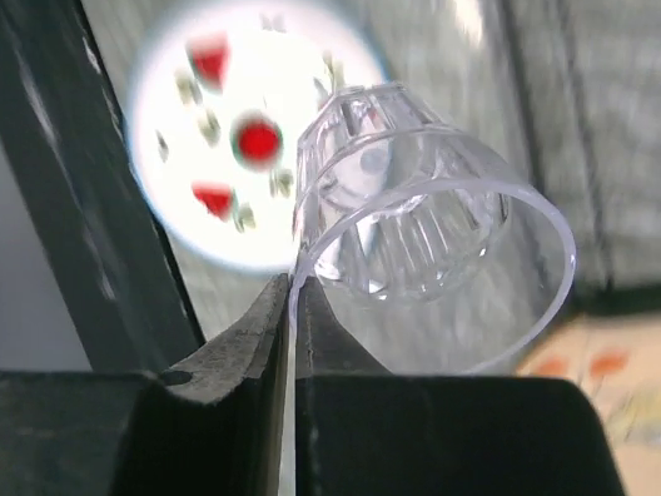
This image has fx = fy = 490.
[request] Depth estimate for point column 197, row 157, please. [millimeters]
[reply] 377 mm
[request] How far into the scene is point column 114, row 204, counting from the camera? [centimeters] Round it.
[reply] 41 cm
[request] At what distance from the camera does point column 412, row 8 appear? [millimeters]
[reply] 329 mm
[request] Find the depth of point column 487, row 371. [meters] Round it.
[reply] 0.37 m
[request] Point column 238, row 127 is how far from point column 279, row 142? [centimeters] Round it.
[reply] 3 cm
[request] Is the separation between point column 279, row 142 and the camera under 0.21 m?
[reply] no
